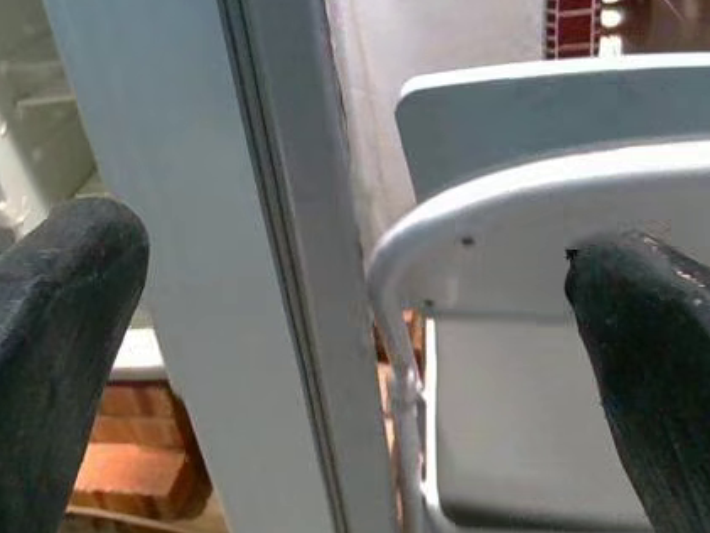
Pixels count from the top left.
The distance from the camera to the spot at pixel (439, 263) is 37.1 cm.
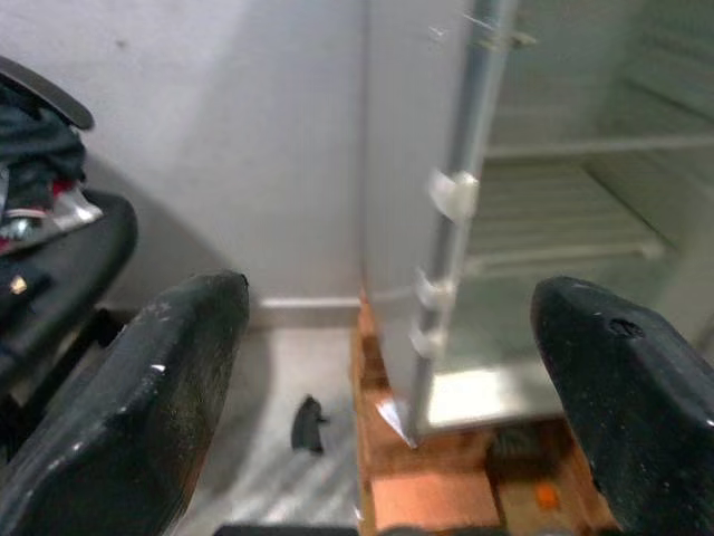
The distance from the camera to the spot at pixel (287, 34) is 70.7 cm.
